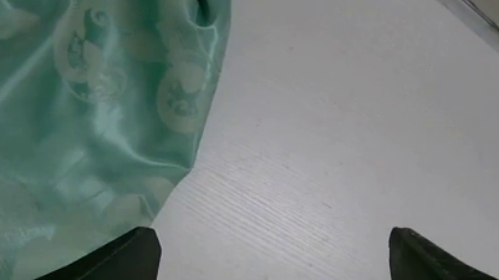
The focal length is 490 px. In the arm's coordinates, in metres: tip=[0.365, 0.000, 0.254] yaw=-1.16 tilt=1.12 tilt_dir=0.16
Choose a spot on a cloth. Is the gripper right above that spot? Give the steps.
Cloth: pixel (39, 88)
Where the gripper would land: (134, 253)
Error right in the image ≈ -0.070 m
Error up in the image ≈ 0.104 m
Image right, in the arm's axes = (cos(yaw), sin(yaw)) = (cos(-1.16), sin(-1.16)) = (0.399, -0.917)
Image up, in the arm's axes = (-sin(yaw), cos(yaw)) = (0.917, 0.399)
Move = error right · image right + error up · image up = -0.070 · (0.399, -0.917) + 0.104 · (0.917, 0.399) = (0.067, 0.106) m
Target = tip + move = (0.365, 0.000) + (0.067, 0.106) = (0.432, 0.106) m
Length of the move = √(0.067² + 0.106²) = 0.125 m
Lined up (within 0.02 m)? 0.125 ≥ 0.02, so no
